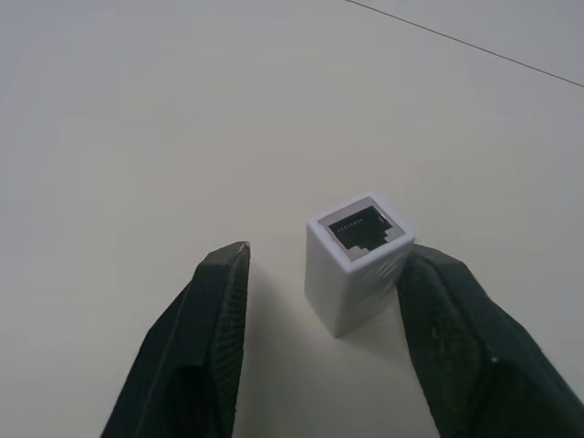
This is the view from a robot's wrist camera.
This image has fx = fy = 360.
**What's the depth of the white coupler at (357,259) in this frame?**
~7.6 centimeters.

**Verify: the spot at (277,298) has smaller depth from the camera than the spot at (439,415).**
No.

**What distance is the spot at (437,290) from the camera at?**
~7.3 centimeters.

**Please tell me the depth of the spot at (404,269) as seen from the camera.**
~9.2 centimeters.

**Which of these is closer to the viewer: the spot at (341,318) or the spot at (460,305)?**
The spot at (460,305).

